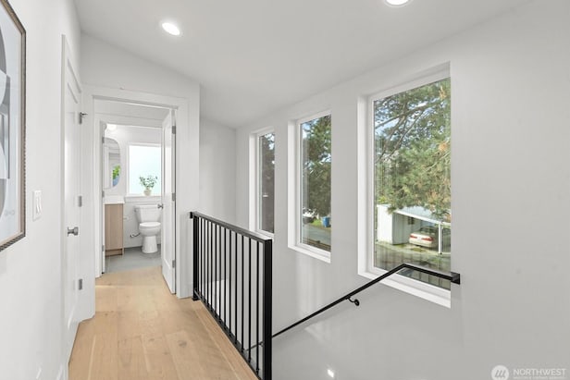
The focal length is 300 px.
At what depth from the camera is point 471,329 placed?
5.75ft

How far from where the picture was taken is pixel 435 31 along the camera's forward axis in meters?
1.83

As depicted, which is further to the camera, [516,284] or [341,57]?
[341,57]

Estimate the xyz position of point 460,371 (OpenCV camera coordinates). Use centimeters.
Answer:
(103, 107, 180)

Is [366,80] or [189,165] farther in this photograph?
[189,165]

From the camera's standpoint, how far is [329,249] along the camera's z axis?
3.10 metres

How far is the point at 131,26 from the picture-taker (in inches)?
97.3

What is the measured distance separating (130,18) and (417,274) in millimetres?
2972

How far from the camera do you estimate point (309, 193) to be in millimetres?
3413

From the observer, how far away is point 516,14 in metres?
1.54

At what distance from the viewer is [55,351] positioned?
61.7 inches

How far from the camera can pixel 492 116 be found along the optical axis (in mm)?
1669

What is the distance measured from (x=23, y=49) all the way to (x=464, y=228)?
2208 millimetres

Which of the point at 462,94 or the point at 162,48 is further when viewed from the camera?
the point at 162,48

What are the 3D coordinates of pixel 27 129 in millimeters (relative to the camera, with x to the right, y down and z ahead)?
(-942, -220, 1088)

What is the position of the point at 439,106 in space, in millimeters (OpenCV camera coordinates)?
(1058, -572, 2091)

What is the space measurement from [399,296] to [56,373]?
2.13m

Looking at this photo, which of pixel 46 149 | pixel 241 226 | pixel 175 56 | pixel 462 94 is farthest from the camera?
pixel 241 226

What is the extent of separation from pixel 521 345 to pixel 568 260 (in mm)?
494

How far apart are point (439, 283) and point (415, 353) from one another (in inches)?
19.8

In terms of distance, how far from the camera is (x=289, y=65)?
2.60 m

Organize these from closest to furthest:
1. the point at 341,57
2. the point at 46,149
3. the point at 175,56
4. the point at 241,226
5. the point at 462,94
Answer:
the point at 46,149 → the point at 462,94 → the point at 341,57 → the point at 175,56 → the point at 241,226

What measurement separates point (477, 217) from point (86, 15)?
3.17m
